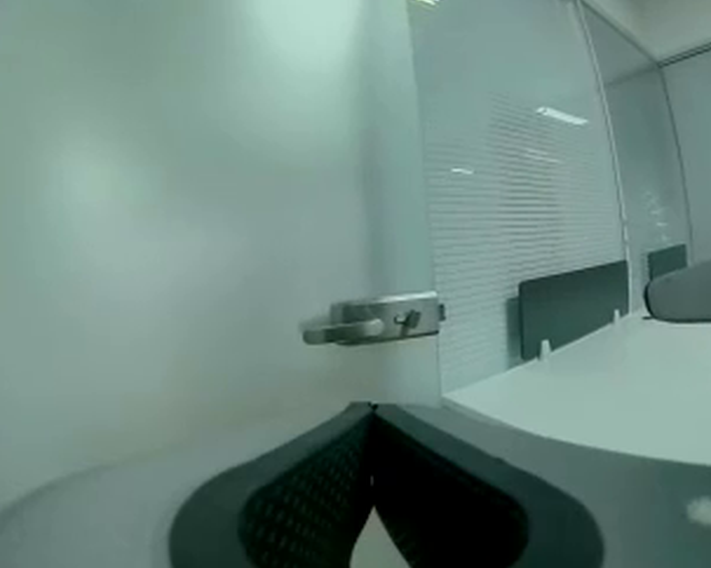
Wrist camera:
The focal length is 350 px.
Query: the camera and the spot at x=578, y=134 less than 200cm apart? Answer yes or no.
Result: Yes
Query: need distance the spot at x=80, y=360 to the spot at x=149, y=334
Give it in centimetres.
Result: 12.8cm
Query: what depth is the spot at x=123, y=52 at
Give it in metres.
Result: 0.511m
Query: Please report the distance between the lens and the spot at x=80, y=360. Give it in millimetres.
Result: 522mm
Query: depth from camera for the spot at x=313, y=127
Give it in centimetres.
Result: 69.5cm
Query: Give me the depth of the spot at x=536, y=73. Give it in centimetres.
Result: 104.8cm
